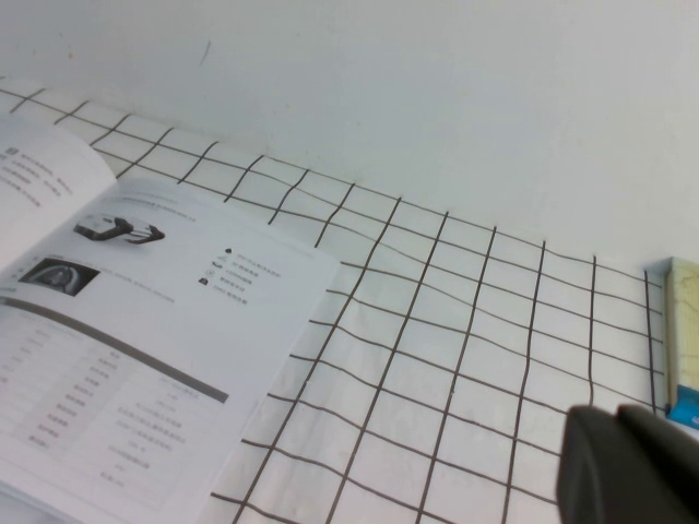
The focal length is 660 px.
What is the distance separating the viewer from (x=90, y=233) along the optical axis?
0.517 m

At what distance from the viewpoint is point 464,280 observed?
0.571m

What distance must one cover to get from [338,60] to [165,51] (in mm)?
171

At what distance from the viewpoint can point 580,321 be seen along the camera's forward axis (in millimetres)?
555

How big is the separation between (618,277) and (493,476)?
0.902 ft

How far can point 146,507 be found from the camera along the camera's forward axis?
0.362 m

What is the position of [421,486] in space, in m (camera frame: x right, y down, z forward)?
(0.045, 0.128, 0.406)

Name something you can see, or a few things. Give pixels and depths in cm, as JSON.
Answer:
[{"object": "book", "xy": [131, 360], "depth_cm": 42.9}]

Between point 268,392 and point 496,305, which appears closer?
point 268,392

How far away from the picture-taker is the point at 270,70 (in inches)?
23.83

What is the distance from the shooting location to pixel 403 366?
48.0 centimetres

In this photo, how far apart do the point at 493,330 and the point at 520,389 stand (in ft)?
0.196

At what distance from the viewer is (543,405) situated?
1.560 ft

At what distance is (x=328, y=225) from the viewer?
596mm

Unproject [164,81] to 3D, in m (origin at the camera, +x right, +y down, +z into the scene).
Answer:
(-0.178, -0.189, 0.646)

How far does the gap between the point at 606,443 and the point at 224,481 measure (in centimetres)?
31.9
